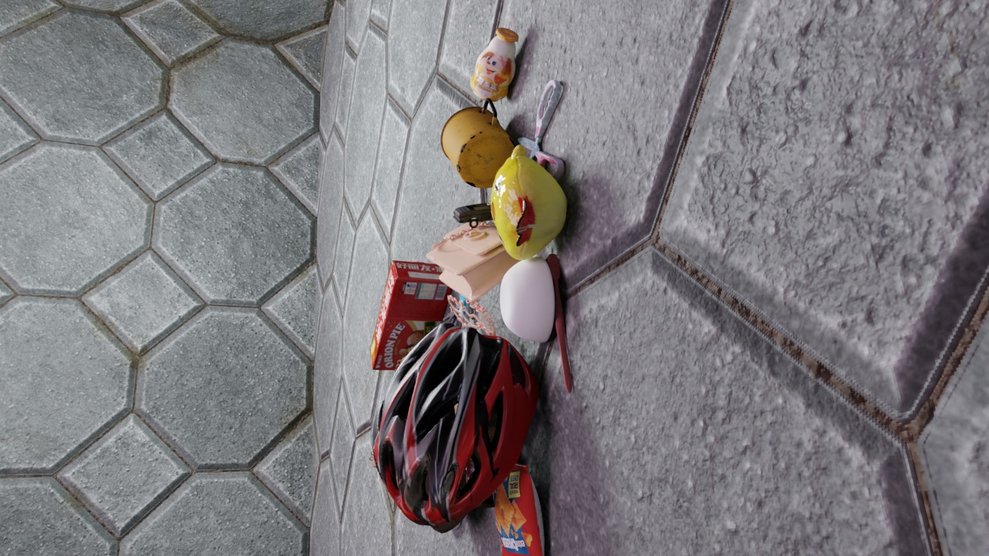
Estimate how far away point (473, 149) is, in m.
1.04
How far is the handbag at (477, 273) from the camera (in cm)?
109.9
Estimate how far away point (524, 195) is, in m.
0.89
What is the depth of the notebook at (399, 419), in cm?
111.6
